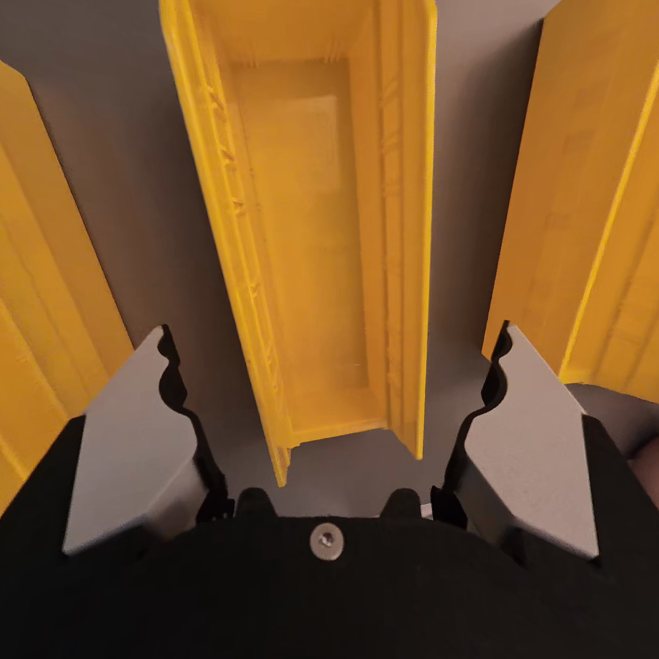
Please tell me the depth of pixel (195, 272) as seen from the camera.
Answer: 241 millimetres
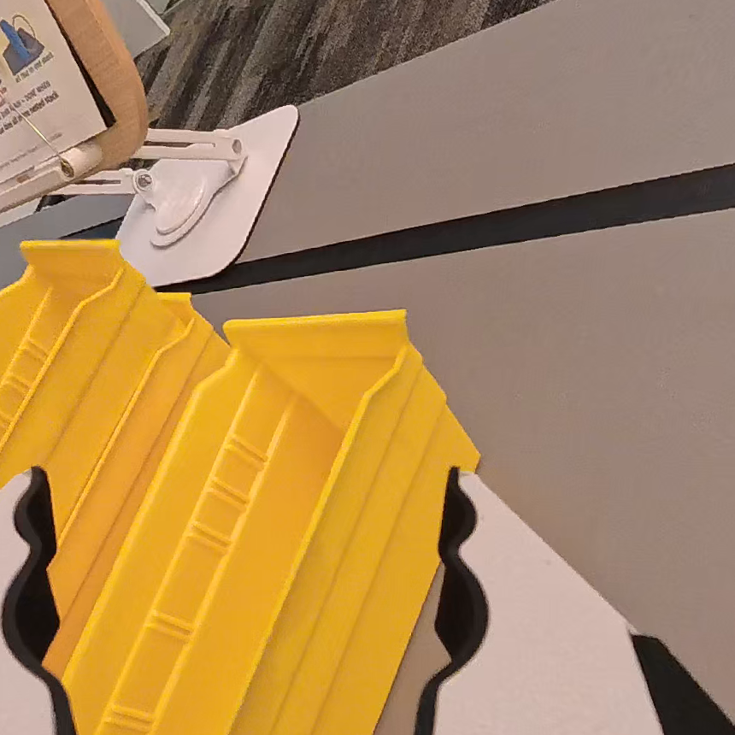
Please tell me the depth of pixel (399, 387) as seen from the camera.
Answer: 272 millimetres
